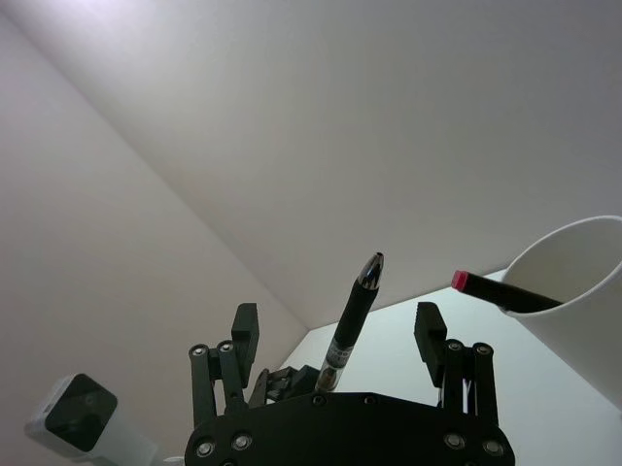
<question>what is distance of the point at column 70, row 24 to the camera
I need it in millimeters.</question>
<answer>805 millimeters</answer>
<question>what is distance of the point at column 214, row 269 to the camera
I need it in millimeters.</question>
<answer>980 millimeters</answer>
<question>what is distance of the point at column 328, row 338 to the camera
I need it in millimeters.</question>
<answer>878 millimeters</answer>
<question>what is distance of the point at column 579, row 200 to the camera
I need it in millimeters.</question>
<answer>411 millimeters</answer>
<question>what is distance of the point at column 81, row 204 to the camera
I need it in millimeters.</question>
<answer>867 millimeters</answer>
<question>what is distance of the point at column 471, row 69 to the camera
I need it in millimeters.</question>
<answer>394 millimeters</answer>
